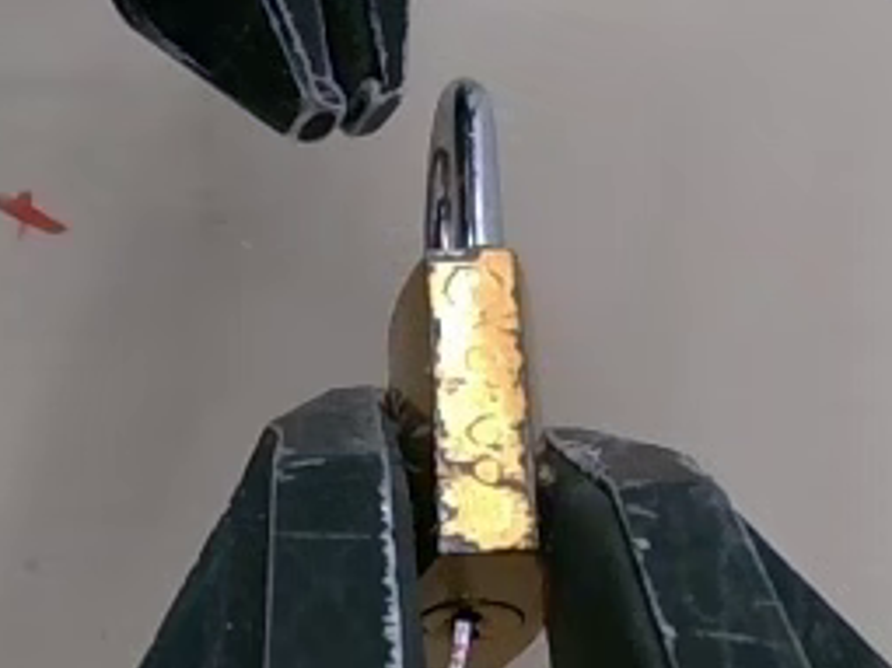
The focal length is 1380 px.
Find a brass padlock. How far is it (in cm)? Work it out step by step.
Pixel: (463, 396)
Endpoints: (393, 386), (529, 369)
Size in pixels = sqrt((529 - 393)^2 + (386 - 369)^2) = 137 px
Actual size: about 1.1 cm
Distance from the camera = focal length * actual size / size in pixels = 1380 * 1.1 / 137 = 11.1 cm
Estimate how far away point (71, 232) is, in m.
0.250
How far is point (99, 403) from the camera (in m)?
0.232
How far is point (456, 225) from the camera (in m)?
0.112
